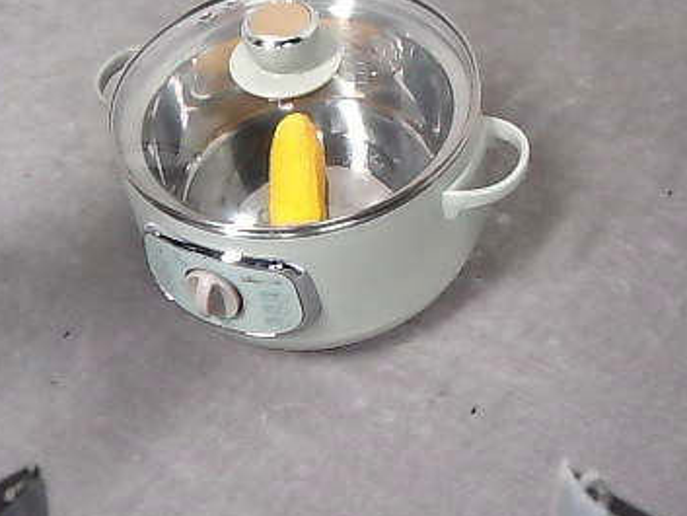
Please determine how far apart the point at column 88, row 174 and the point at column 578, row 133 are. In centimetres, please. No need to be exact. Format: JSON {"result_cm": 40}
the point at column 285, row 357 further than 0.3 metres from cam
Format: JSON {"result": true}
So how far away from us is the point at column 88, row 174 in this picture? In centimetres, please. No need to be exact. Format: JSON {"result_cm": 73}
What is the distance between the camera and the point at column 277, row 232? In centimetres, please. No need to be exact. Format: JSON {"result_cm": 50}
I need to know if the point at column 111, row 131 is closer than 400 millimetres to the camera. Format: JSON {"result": false}
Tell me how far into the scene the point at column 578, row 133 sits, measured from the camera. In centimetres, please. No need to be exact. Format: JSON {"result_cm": 71}
